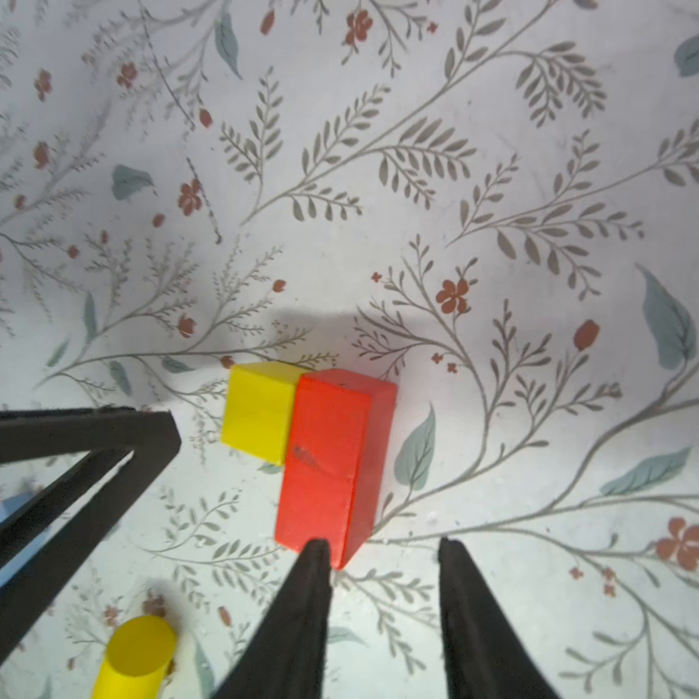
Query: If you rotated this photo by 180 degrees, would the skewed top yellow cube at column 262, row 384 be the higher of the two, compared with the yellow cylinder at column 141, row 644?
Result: No.
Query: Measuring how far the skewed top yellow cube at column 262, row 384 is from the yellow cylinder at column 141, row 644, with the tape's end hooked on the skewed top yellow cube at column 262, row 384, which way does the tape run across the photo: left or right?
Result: Left.
